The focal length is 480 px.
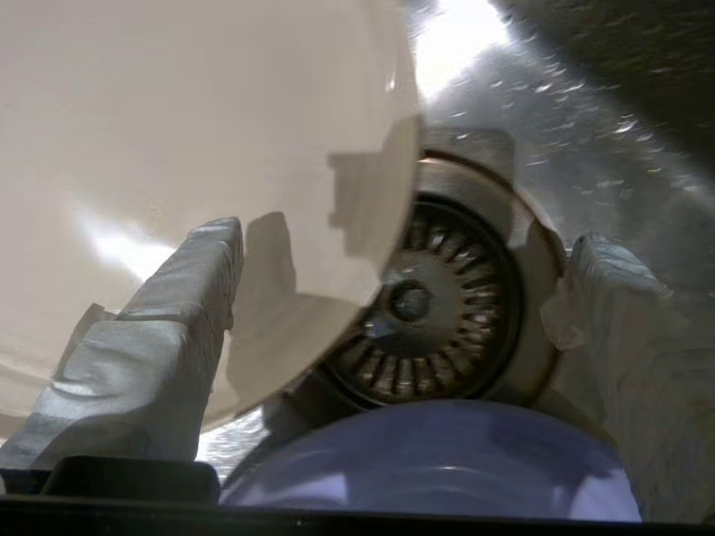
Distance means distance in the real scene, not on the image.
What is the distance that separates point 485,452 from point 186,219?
0.118 metres

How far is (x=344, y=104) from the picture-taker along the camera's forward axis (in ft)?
0.453

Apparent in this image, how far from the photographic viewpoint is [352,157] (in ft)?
0.460

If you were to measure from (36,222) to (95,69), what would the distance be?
0.161ft

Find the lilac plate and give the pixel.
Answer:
(433, 469)

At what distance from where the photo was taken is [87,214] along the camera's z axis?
147mm

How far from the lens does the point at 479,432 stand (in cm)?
15.0

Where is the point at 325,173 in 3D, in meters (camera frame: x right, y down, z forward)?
(-0.009, -0.028, 0.143)

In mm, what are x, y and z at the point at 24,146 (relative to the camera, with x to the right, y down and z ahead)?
(-97, -35, 139)

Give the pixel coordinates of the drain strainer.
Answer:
(455, 312)

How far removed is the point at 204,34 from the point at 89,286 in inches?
3.31

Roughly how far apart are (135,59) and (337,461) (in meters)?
0.133

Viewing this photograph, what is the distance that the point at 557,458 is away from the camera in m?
0.150

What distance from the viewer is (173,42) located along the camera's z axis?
0.137 m

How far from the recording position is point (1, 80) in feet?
0.437

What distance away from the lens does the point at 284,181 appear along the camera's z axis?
146mm
